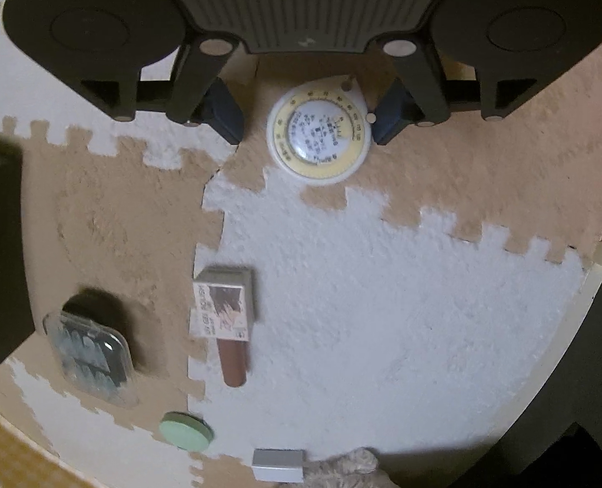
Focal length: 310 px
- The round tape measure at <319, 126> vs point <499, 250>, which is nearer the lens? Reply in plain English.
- The round tape measure at <319, 126> is nearer.
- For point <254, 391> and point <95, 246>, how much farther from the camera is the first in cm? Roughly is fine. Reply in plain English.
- Something like 4 centimetres.
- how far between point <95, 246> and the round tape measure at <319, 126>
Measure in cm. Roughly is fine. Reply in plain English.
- It's about 17 centimetres.
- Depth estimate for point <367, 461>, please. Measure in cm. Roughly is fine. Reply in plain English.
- I'd say 24 centimetres.
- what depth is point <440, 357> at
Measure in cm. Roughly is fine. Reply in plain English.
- Looks like 21 centimetres.
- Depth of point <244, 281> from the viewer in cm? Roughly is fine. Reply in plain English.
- 17 centimetres.
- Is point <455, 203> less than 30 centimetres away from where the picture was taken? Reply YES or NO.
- YES
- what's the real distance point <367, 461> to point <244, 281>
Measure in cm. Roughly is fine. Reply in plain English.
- Around 22 centimetres.
